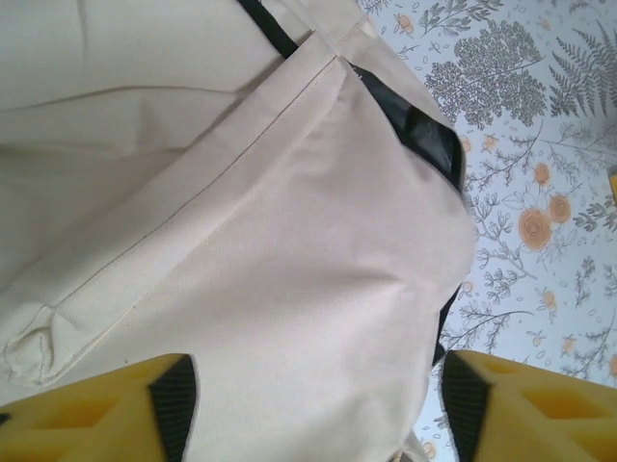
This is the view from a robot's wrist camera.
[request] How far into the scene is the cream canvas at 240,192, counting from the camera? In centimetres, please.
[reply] 20.8cm
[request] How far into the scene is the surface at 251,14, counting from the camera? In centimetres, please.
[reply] 21.1cm
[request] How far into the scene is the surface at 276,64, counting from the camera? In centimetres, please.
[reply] 22.1cm
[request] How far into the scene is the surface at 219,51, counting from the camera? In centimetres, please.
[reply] 20.7cm
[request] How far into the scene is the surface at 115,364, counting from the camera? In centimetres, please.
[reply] 17.9cm
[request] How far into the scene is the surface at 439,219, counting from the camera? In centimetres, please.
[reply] 24.2cm
